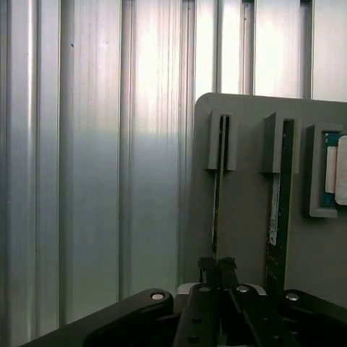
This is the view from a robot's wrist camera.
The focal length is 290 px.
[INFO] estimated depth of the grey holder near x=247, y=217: 17.9 cm
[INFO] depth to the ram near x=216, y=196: 17.5 cm
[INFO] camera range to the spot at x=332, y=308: 8.7 cm
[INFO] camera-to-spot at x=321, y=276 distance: 17.7 cm
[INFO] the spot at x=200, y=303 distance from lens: 9.4 cm
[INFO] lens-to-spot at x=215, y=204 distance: 17.9 cm
